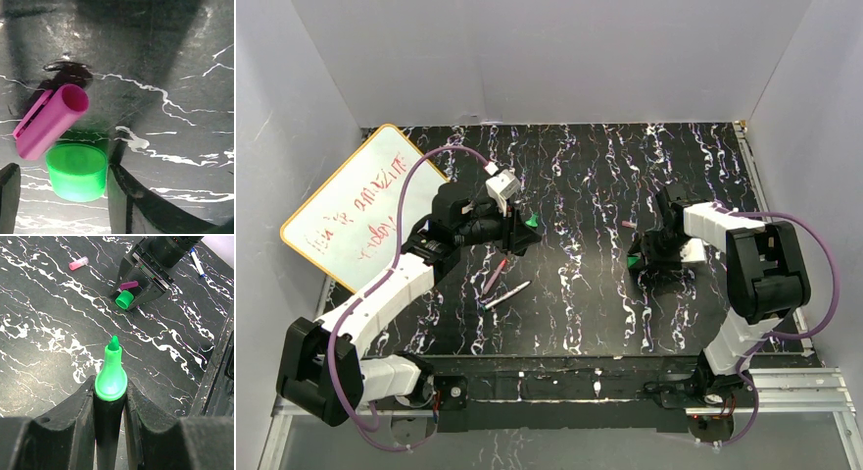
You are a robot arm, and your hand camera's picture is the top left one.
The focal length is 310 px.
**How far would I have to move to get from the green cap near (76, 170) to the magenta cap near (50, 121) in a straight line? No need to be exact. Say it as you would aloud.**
thirty-five millimetres

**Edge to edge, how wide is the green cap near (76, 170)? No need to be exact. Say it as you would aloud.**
twenty-five millimetres

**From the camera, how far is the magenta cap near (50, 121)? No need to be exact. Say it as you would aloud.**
ninety-nine millimetres

